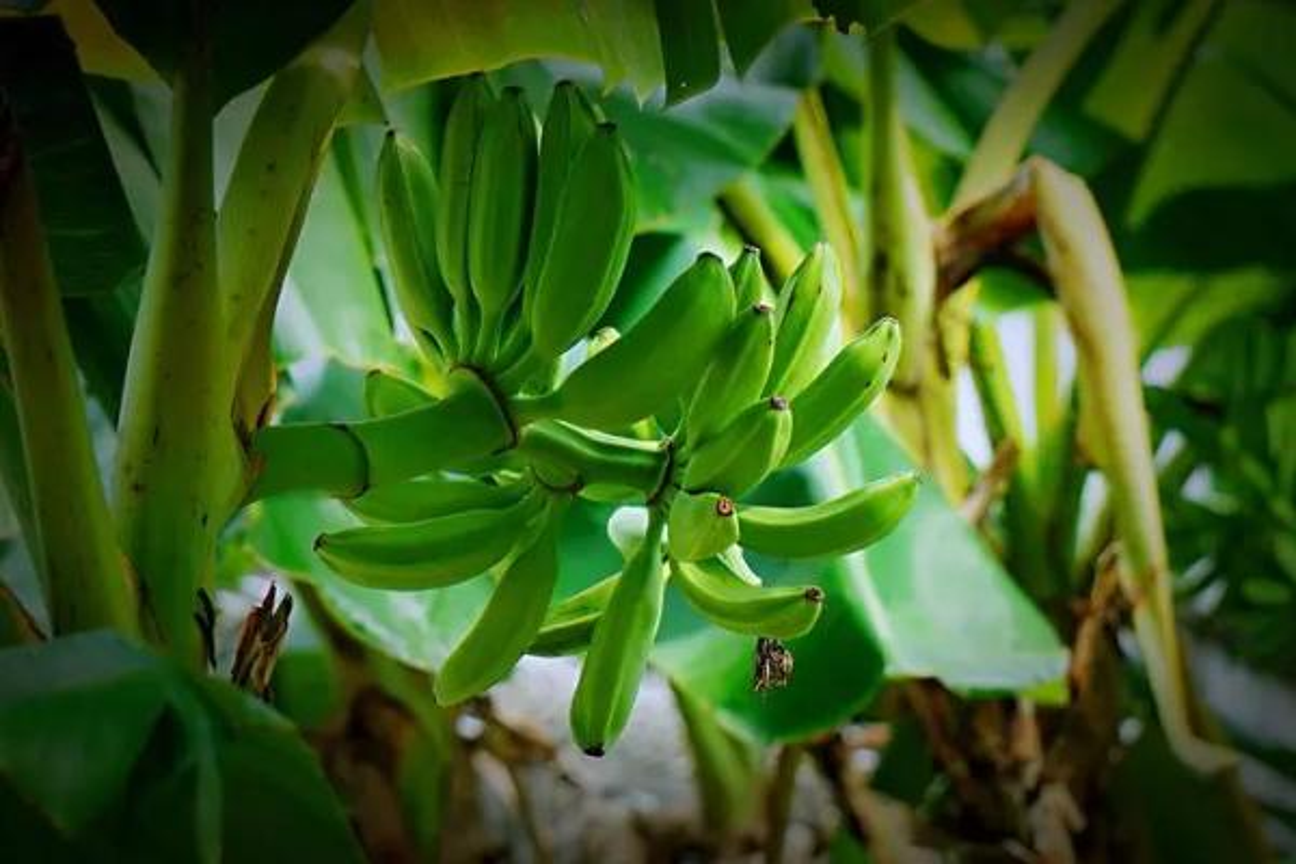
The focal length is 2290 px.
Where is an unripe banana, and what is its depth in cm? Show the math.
Location: (461, 199)
Edge pixels: (461, 357), (469, 78)
Size in the image = sqrt((469 - 461)**2 + (357 - 78)**2) = 279 px
True size ~ 15.4 cm
Depth = focal length * true size / size in the image = 2290 * 15.4 / 279 = 126.4 cm
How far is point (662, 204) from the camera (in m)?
1.60
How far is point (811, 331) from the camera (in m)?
1.27
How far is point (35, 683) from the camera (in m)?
1.00
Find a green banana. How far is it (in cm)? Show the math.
Location: (502, 210)
Edge pixels: (487, 357), (513, 87)
Size in the image = sqrt((513 - 487)**2 + (357 - 87)**2) = 271 px
True size ~ 14.6 cm
Depth = focal length * true size / size in the image = 2290 * 14.6 / 271 = 123.4 cm
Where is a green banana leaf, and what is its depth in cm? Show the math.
Location: (878, 621)
Edge pixels: (666, 672), (1020, 590)
Size in the image = sqrt((1020 - 666)**2 + (672 - 590)**2) = 363 px
True size ~ 24.4 cm
Depth = focal length * true size / size in the image = 2290 * 24.4 / 363 = 153.9 cm
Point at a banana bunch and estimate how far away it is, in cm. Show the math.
Location: (595, 420)
Edge pixels: (446, 122), (789, 666)
Size in the image = sqrt((789 - 446)**2 + (666 - 122)**2) = 643 px
True size ~ 34.4 cm
Depth = focal length * true size / size in the image = 2290 * 34.4 / 643 = 122.5 cm
